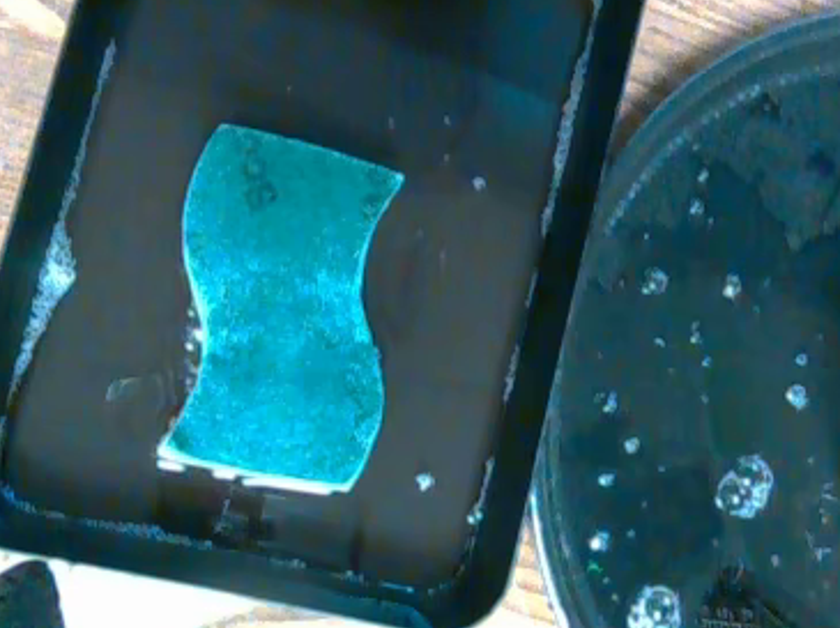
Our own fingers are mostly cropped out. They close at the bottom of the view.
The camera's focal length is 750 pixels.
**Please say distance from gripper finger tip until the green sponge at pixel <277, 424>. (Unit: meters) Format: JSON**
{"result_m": 0.183}

